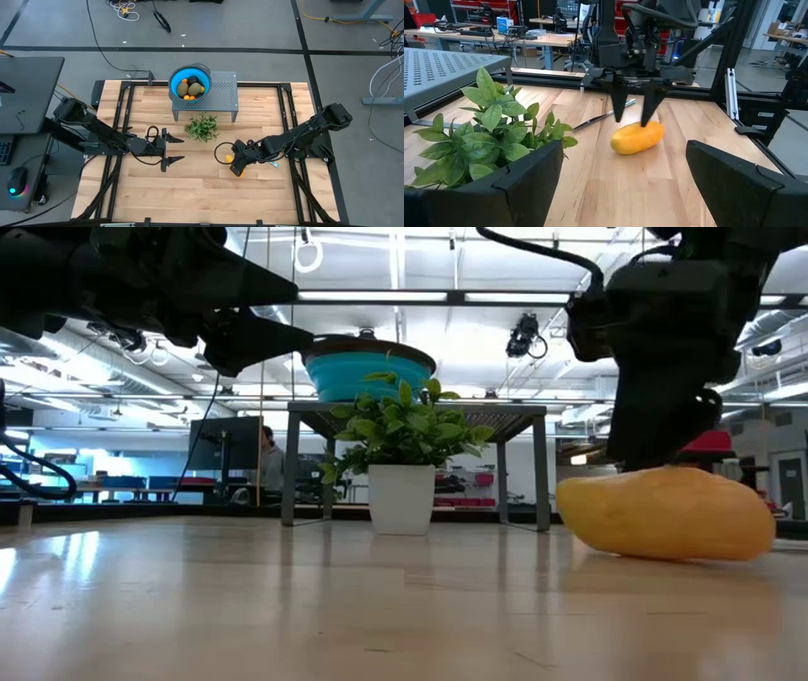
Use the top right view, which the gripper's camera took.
Which would the camera see as farther away: the spot at (419, 26) or the thin knife at pixel (600, 118)? Reply in plain English.
The spot at (419, 26) lies farther out.
ok so the spot at (733, 81) and the spot at (739, 130), which one is further away from the camera in this shot
Reply in plain English.
It would be the spot at (733, 81).
How far off is the thin knife at pixel (600, 118) from the spot at (616, 196)? Report lengths in cm. Reply in plain English.
roughly 22.5 centimeters
